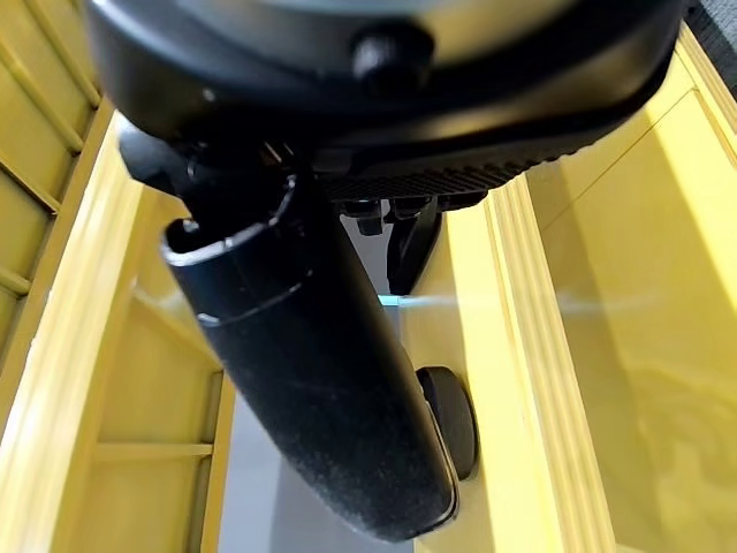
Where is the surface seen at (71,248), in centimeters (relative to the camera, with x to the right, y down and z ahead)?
(-25.0, -3.2, 29.3)

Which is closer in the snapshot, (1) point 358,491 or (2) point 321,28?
(2) point 321,28

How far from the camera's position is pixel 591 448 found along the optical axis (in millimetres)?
264

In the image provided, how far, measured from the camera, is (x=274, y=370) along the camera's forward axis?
6.0cm

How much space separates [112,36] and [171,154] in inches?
0.59

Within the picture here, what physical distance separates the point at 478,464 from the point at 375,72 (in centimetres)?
37.9

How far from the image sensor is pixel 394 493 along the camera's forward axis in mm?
71

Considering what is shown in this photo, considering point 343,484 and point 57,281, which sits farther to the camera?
point 57,281

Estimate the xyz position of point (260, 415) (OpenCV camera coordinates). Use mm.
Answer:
(-21, 25, 67)

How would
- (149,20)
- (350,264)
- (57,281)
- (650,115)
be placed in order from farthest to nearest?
(650,115)
(57,281)
(350,264)
(149,20)

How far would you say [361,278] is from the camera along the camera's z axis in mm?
62

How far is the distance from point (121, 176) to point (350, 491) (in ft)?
1.199

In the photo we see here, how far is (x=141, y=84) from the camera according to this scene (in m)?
0.045

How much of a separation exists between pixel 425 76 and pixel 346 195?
32mm

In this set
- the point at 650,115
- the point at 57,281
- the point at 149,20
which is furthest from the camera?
the point at 650,115

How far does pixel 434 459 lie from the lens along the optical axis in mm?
73

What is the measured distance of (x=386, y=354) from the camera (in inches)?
2.55

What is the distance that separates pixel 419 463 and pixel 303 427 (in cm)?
2.5

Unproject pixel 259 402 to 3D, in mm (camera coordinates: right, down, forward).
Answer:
(-20, 22, 65)

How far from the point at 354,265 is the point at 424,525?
0.060 metres

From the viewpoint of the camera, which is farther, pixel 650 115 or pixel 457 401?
pixel 650 115

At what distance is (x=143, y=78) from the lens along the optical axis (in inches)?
1.76

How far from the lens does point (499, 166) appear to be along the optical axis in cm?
6.3
